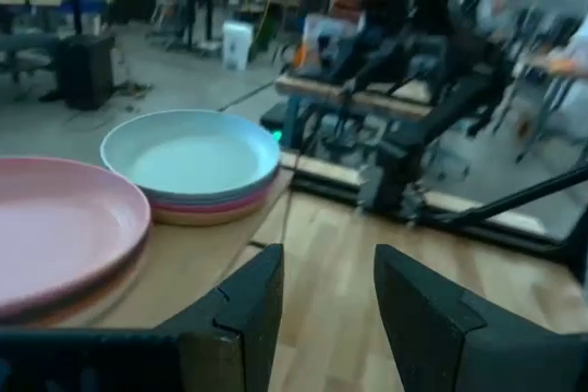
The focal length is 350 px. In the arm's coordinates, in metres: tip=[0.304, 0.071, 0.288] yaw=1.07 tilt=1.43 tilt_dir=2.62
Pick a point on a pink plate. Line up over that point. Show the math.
Pink plate: pixel (51, 213)
Where the gripper would land: below the image
Error right in the image ≈ -0.210 m
Error up in the image ≈ 0.169 m
Image right, in the arm's axes = (cos(yaw), sin(yaw)) = (cos(1.07), sin(1.07)) = (0.480, 0.877)
Image up, in the arm's axes = (-sin(yaw), cos(yaw)) = (-0.877, 0.480)
Move = error right · image right + error up · image up = -0.210 · (0.480, 0.877) + 0.169 · (-0.877, 0.480) = (-0.249, -0.103) m
Target = tip + move = (0.304, 0.071) + (-0.249, -0.103) = (0.055, -0.032) m
Length of the move = √((-0.249)² + (-0.103)²) = 0.269 m
Lined up already (within 0.02 m)? 0.269 ≥ 0.02, so no
